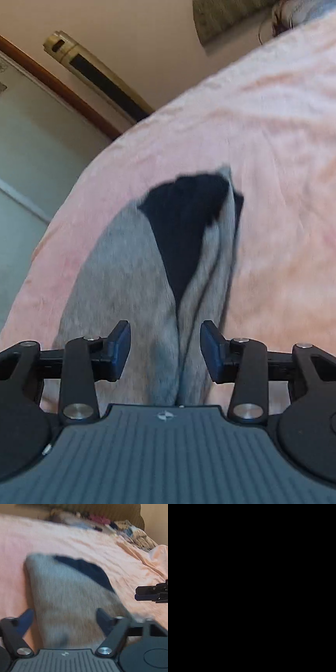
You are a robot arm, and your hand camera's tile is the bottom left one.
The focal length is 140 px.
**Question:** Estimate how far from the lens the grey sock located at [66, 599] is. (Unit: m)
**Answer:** 0.243 metres.

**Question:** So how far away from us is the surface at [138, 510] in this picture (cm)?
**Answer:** 185.8 centimetres.

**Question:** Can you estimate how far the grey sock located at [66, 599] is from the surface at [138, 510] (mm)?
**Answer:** 2251 millimetres.

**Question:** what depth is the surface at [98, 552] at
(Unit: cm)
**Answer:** 59.5 centimetres.

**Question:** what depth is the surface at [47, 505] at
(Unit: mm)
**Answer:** 1245 millimetres.

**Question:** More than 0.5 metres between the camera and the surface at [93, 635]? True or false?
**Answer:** False.

